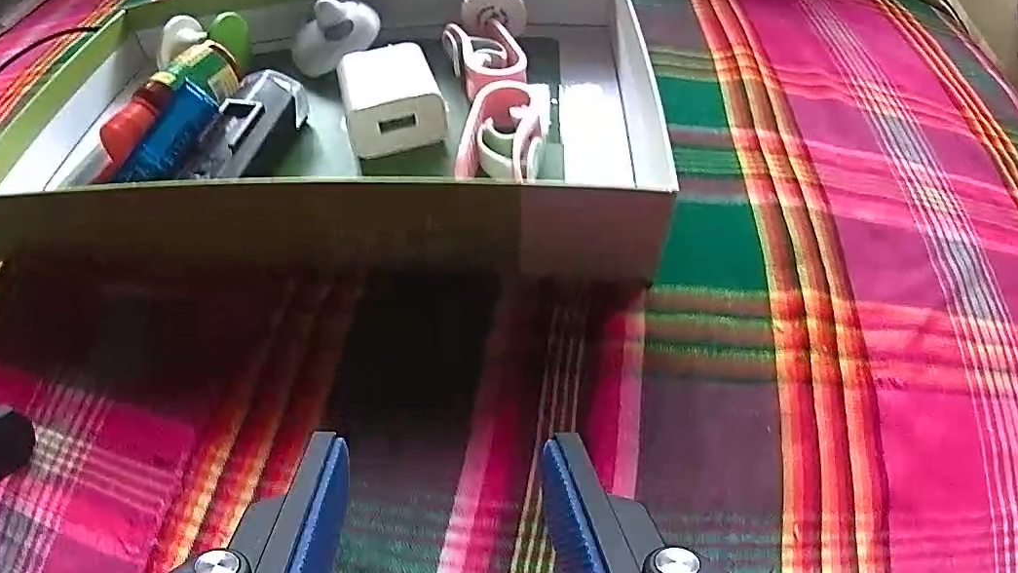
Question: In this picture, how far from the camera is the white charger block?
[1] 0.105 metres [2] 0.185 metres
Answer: 2

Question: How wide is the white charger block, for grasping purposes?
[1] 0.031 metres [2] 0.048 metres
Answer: 1

